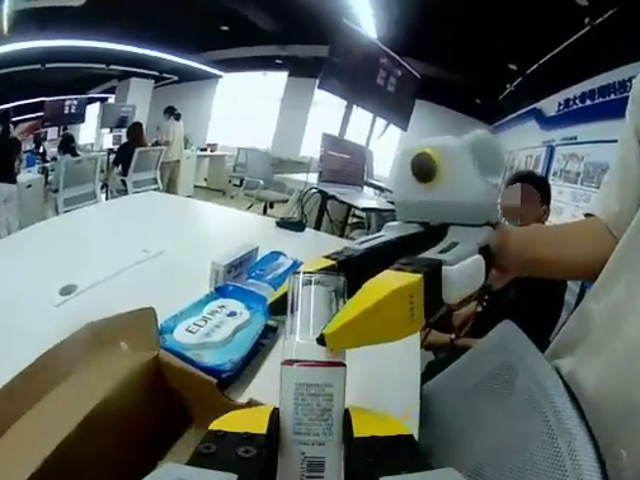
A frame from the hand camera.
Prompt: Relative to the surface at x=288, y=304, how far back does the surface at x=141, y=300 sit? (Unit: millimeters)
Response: 243 mm, approximately.

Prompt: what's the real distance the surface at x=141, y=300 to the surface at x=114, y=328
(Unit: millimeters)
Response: Looks like 166 mm.

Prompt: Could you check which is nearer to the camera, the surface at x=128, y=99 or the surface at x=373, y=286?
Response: the surface at x=373, y=286

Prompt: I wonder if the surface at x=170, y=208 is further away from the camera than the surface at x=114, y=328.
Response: Yes

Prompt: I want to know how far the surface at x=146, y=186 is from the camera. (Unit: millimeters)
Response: 2519 mm from the camera.

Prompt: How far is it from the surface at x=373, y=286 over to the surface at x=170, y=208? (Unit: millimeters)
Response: approx 921 mm

